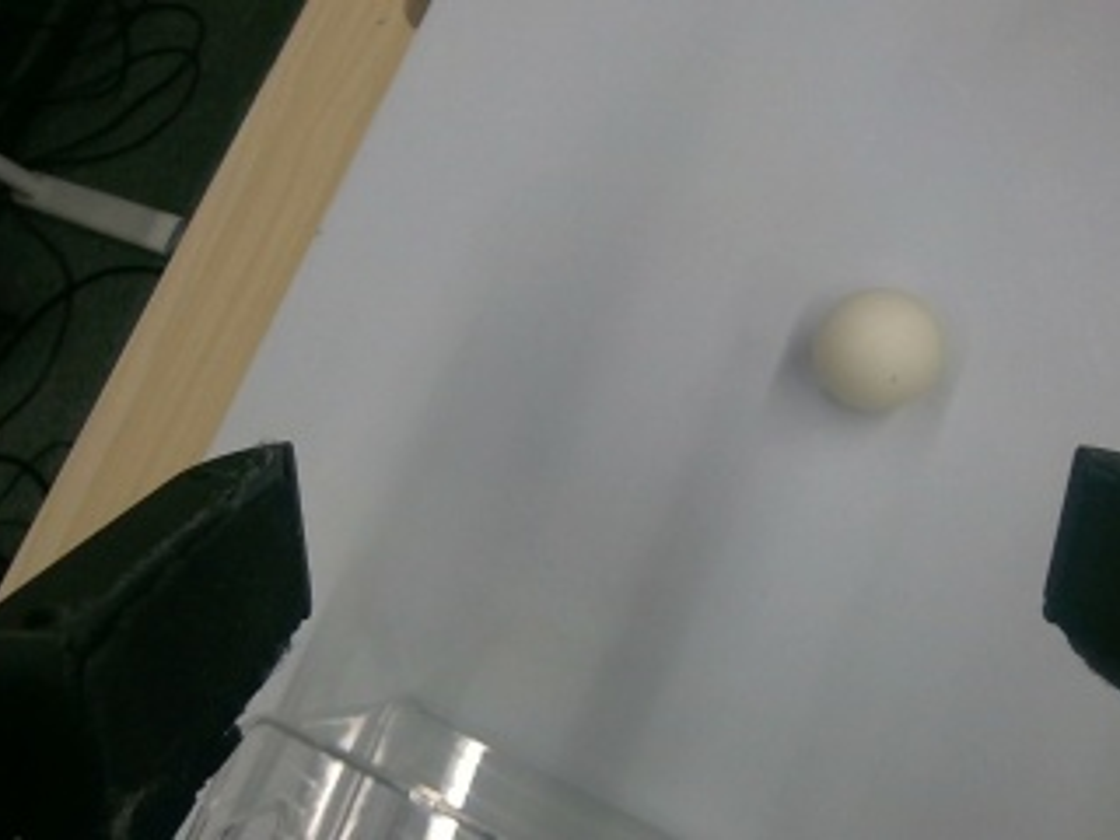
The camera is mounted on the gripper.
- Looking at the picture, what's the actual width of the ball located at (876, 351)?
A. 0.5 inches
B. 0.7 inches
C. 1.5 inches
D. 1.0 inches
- C.
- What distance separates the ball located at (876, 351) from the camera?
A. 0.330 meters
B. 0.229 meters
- B.
